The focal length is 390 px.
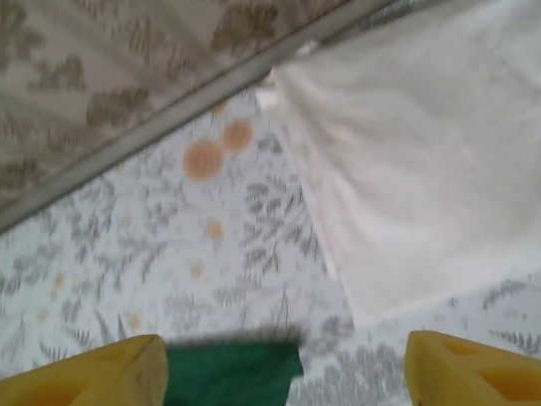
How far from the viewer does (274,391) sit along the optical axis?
0.314 m

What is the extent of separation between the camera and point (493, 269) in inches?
10.73

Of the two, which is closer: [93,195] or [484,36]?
[484,36]

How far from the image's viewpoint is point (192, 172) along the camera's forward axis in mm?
374

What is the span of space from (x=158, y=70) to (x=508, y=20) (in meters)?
0.289

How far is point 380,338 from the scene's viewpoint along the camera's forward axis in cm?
31.2

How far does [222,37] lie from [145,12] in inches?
3.06

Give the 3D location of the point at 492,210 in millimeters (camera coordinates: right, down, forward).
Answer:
(158, 5, 273)

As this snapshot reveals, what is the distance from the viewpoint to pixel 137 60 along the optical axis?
327 mm

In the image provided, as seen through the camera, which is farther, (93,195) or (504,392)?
(93,195)

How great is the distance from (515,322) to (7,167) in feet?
1.547

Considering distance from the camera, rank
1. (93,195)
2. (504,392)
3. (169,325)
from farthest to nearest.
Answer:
1. (93,195)
2. (169,325)
3. (504,392)

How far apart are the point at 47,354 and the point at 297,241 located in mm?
280

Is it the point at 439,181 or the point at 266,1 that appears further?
the point at 266,1

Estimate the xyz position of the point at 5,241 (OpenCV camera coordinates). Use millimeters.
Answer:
(-286, 42, 427)

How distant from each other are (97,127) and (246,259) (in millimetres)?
199

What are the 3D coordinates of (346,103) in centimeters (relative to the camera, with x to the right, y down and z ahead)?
(6.2, -8.1, 31.4)

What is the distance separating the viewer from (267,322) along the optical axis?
0.339 metres

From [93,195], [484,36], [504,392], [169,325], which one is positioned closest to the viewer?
[504,392]

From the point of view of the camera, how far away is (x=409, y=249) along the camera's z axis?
29.0 centimetres

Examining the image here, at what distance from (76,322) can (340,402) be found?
26.4 cm

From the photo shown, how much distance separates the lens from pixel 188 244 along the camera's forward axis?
1.206ft

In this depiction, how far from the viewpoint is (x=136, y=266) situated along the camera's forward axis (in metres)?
0.380
